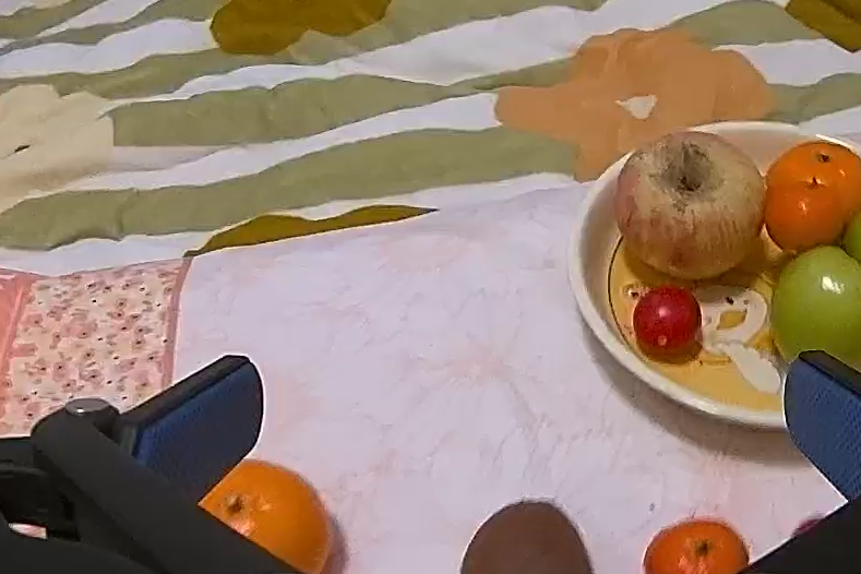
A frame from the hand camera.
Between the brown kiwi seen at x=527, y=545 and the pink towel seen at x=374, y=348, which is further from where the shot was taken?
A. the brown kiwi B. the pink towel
B
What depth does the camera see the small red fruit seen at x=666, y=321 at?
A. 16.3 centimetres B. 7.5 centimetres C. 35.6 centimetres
C
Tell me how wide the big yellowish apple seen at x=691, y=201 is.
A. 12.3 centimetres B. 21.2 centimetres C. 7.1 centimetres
C
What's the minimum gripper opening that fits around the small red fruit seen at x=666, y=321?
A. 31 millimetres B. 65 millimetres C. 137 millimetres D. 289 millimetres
A
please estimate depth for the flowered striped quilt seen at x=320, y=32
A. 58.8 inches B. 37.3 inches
B
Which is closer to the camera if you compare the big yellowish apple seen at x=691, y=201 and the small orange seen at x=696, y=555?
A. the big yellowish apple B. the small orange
B
